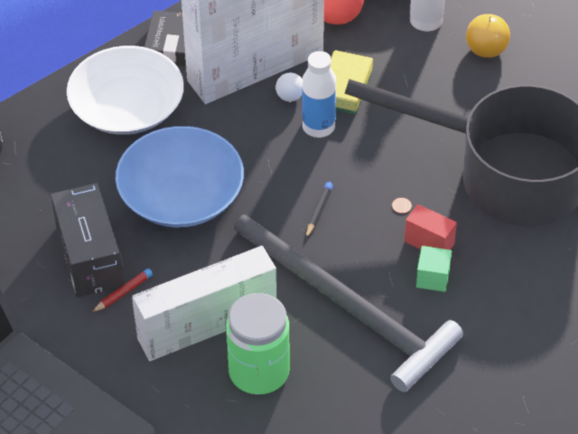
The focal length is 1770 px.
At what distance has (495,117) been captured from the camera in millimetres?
2402

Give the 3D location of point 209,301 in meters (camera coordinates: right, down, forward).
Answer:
(-0.098, 0.104, 2.172)

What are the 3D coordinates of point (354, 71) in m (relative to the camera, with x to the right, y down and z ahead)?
(0.092, -0.203, 2.481)

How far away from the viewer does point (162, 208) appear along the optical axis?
235.8cm

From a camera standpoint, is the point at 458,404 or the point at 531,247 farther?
the point at 531,247

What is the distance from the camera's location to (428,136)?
2.441m

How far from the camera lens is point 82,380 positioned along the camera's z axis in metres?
2.178

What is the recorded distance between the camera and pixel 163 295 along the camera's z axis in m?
2.160

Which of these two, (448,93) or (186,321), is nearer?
(186,321)

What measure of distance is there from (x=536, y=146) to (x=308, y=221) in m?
0.338

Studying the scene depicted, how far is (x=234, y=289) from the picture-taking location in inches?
85.77

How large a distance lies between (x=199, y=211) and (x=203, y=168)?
0.230ft

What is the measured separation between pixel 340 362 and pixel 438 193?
305mm

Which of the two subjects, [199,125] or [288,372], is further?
[199,125]

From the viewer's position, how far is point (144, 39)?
256.2 cm

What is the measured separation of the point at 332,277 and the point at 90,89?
473 mm

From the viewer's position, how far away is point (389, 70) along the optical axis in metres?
2.521
